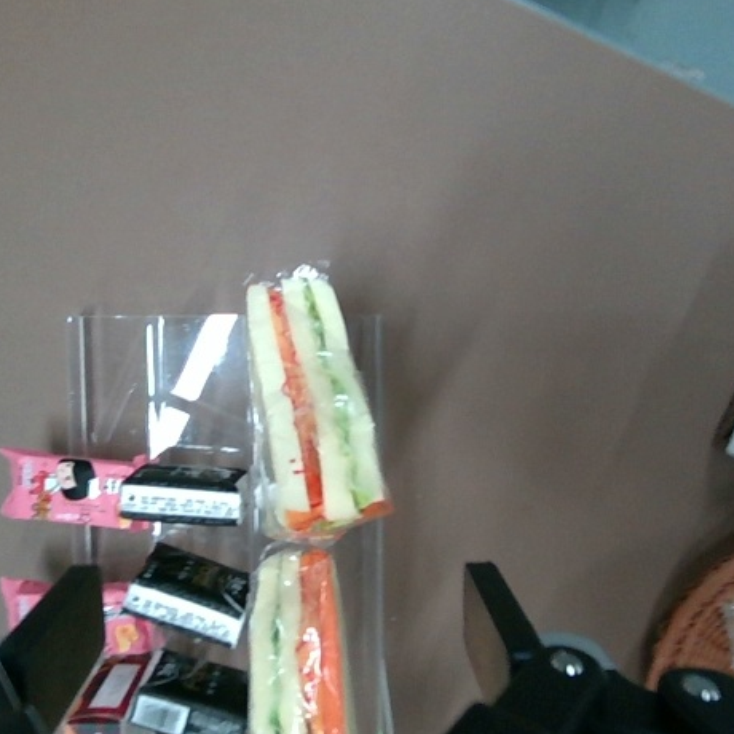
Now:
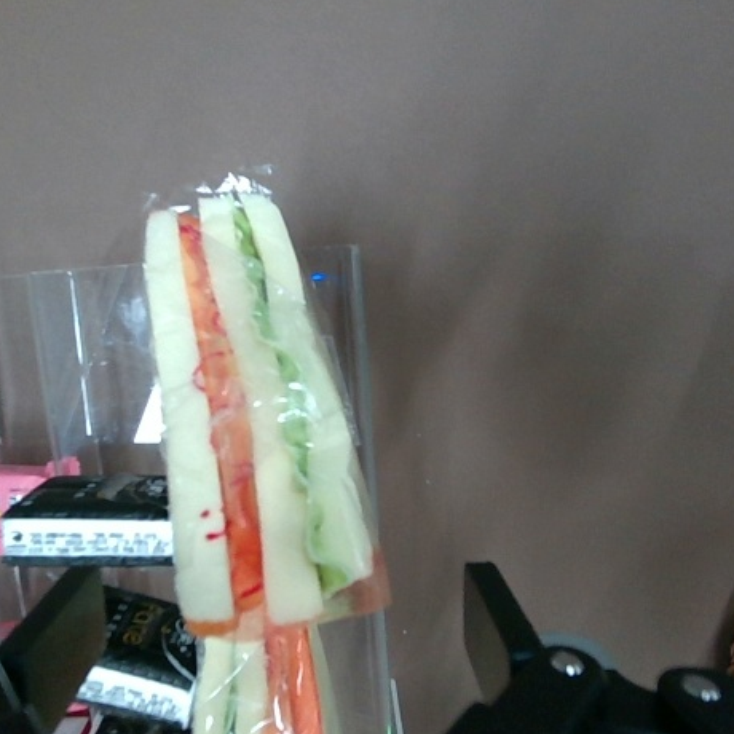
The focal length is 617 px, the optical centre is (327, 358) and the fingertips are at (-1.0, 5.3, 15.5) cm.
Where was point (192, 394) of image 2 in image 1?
[282, 397]
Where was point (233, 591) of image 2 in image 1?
[307, 503]
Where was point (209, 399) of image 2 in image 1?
[292, 401]
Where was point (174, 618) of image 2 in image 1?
[226, 574]
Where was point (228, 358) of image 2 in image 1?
[302, 378]
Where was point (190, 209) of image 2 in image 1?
[275, 285]
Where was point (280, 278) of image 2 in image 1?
[333, 333]
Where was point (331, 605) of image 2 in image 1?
[360, 514]
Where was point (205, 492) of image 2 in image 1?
[292, 449]
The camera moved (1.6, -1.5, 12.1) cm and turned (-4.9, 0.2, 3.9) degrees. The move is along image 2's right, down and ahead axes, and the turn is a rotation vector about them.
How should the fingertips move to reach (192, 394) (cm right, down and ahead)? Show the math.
In image 1: (282, 397)
Lens distortion: small
Corrected for the turn = (282, 397) rotated by (4.9, -0.2, -3.9) degrees = (281, 347)
Parallax in x = 281 - 192 = 89 px
Pixels from centre = 281 - 327 = -46 px
Depth = (focal length * move right - pixels from centre * move ahead) / parallax = (617 * 1.6 - (-46) * 12.1) / 89 = (987.2 - (-556.6)) / 89 = 1543.8 / 89 = 17.3 cm
Right of the camera = (x - centre x) * depth / focal length = (192 - 327) * 17.3 / 617 = -3.8 cm
Down from the camera = (y - centre y) * depth / focal length = (394 - 358) * 17.3 / 617 = 1.0 cm
From the fingertips = (right, down, depth) - fingertips = (-3.8, 1.0, 17.3) - (-1.0, 5.3, 15.5) = (-2.8, -4.3, 1.8) cm
Between the fingers? no
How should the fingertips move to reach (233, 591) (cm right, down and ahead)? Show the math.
In image 1: (307, 503)
Lens distortion: small
Corrected for the turn = (307, 503) rotated by (4.9, -0.2, -3.9) degrees = (313, 449)
Parallax in y = 449 - 591 = -142 px
Pixels from centre = 449 - 358 = 91 px
Depth = (focal length * move down - pixels from centre * move ahead) / parallax = (617 * (-1.5) - 91 * 12.1) / (-142) = (-925.5 - 1101.1) / (-142) = -2026.6 / (-142) = 14.3 cm
Right of the camera = (x - centre x) * depth / focal length = (233 - 327) * 14.3 / 617 = -2.2 cm
Down from the camera = (y - centre y) * depth / focal length = (591 - 358) * 14.3 / 617 = 5.4 cm
From the fingertips = (right, down, depth) - fingertips = (-2.2, 5.4, 14.3) - (-1.0, 5.3, 15.5) = (-1.2, 0.1, -1.2) cm
Between the fingers? yes
